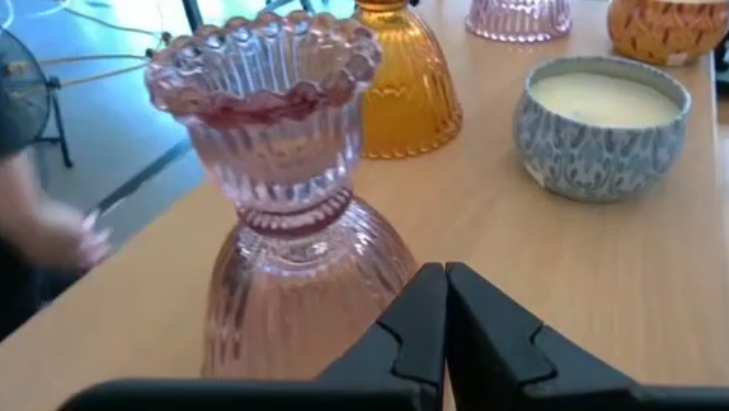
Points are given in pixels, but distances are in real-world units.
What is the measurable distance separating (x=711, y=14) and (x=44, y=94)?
7.660ft

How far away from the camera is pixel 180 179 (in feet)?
6.302

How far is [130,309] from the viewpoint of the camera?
0.515 ft

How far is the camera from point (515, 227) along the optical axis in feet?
0.556

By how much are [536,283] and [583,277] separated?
0.050ft

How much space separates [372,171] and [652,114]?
0.362 ft

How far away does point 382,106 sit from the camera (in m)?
0.208

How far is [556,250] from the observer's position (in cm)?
15.9

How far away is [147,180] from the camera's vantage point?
1923 millimetres

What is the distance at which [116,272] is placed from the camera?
170mm

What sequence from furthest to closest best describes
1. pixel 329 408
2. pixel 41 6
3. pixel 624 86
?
pixel 41 6
pixel 624 86
pixel 329 408

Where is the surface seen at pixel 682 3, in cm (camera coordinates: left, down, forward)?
(-16.2, -10.3, 23.5)

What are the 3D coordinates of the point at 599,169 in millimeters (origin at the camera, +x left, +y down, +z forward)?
(-81, -12, 163)

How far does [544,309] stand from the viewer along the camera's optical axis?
0.141 meters

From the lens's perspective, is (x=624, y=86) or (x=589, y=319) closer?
(x=589, y=319)

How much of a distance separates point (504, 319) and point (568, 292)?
0.262 feet

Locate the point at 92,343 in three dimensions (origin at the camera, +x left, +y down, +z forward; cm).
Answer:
(7.9, 4.1, 14.8)

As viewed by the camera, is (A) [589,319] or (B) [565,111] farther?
(B) [565,111]

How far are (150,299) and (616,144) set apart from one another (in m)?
0.160

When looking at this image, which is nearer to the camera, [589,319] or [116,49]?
[589,319]

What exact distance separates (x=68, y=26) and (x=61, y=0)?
538mm

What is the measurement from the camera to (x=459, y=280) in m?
0.093

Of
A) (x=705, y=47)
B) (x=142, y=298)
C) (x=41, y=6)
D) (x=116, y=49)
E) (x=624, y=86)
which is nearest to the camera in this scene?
(x=142, y=298)
